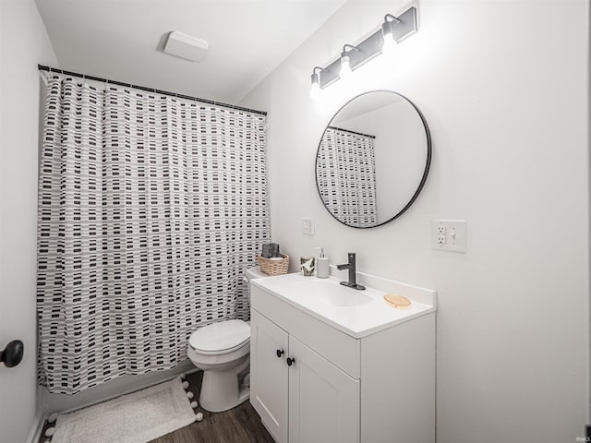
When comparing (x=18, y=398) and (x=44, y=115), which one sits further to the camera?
(x=44, y=115)

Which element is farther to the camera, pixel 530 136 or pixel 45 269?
pixel 45 269

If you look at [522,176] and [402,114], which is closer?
[522,176]

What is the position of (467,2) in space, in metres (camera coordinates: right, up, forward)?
(0.66, 0.84, 1.03)

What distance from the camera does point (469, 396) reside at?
1054 millimetres

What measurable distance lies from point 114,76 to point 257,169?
1.44 metres

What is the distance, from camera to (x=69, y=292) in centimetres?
160

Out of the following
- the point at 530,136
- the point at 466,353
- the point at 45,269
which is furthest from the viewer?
the point at 45,269

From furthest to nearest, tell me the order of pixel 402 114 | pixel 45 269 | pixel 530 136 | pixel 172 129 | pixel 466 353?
pixel 172 129
pixel 45 269
pixel 402 114
pixel 466 353
pixel 530 136

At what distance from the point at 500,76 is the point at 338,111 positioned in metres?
0.80

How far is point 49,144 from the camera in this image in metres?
1.58

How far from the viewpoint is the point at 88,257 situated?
65.5 inches

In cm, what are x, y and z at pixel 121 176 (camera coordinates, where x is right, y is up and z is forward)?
(-114, 29, 177)

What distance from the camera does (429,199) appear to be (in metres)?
1.17

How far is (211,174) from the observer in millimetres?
2076

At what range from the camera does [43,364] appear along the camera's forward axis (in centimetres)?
158

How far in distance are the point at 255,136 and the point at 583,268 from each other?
2.12 metres

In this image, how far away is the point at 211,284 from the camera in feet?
6.80

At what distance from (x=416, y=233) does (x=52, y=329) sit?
83.1 inches

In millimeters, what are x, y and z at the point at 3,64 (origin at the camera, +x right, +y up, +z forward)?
(-1218, 656, 1121)

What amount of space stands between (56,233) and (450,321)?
213 centimetres

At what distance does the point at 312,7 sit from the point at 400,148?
3.39ft

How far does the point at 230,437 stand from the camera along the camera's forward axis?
150cm
